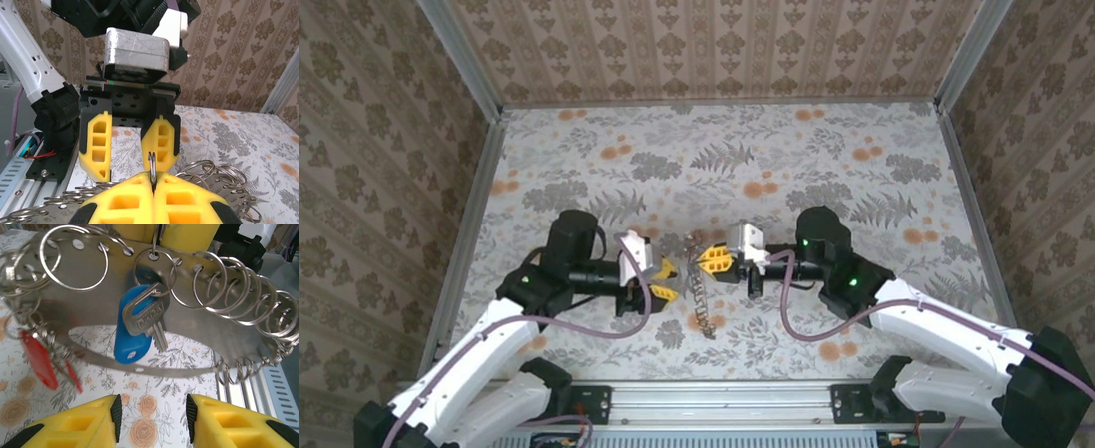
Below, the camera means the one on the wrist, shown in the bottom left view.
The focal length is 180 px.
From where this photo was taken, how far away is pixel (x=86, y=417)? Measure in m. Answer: Its depth is about 0.071 m.
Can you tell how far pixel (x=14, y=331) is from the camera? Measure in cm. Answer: That's 36.3 cm.
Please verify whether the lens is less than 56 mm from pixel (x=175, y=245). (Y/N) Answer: N
